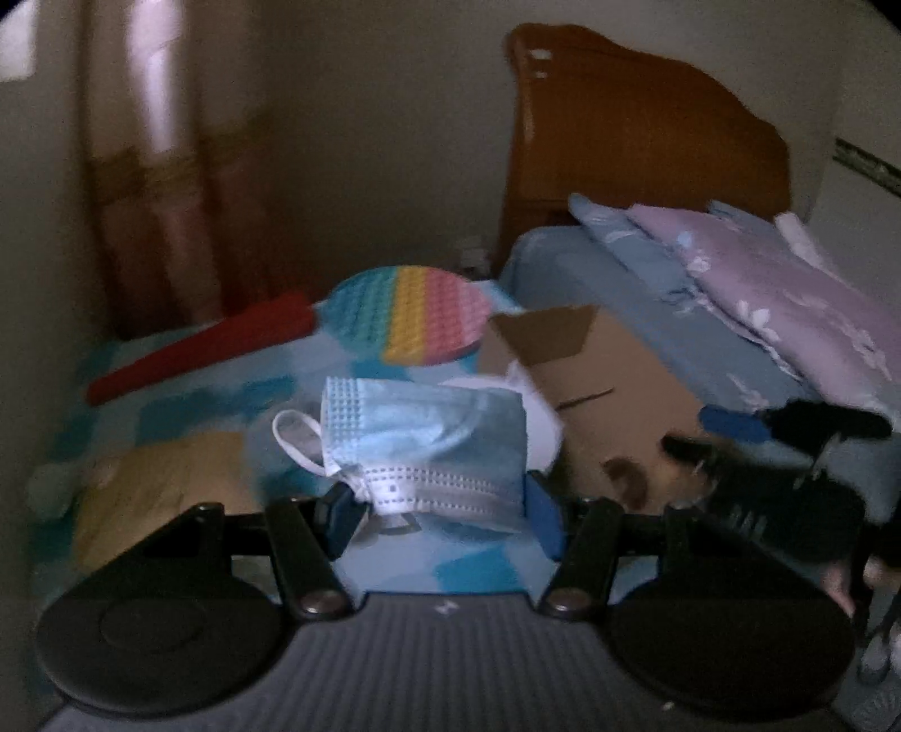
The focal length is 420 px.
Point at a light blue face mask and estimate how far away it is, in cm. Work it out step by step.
Pixel: (445, 451)
Edge pixels: (395, 514), (405, 382)
Size in pixels = sqrt((405 - 395)^2 + (514 - 382)^2) = 132 px
Real size ≈ 4.4 cm
Distance = focal length * real size / size in pixels = 420 * 4.4 / 132 = 14.0 cm
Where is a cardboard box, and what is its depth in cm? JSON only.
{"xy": [577, 354], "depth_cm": 44.7}
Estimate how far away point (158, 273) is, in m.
0.50
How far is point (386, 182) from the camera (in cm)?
107.3
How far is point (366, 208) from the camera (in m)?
1.10
